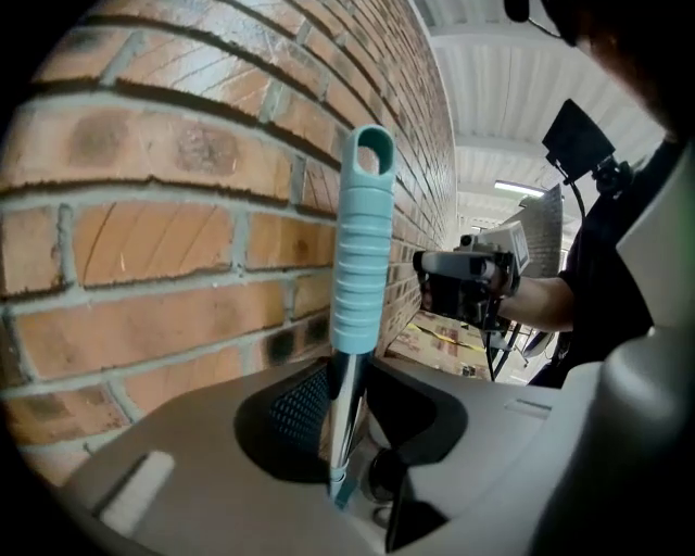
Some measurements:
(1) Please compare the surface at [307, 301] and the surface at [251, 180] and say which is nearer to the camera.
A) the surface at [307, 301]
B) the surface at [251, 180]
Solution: B
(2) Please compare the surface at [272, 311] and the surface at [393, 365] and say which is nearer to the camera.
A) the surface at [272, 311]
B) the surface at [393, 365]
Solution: B
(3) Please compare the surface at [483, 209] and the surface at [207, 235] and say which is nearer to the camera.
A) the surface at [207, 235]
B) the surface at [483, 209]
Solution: A
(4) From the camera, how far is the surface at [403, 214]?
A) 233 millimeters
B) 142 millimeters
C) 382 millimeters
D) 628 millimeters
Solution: C
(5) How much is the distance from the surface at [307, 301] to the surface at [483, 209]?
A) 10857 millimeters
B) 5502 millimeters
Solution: B
